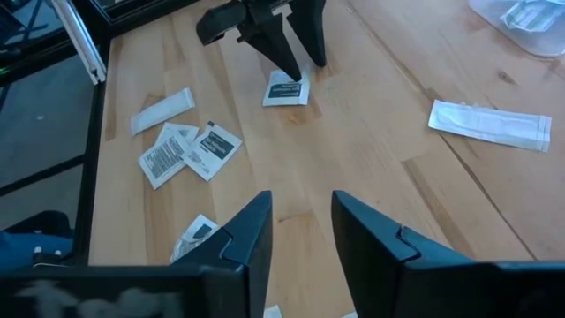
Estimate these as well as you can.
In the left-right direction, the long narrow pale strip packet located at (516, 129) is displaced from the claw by 19.1 cm right.
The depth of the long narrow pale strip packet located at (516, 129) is 24.4 cm.
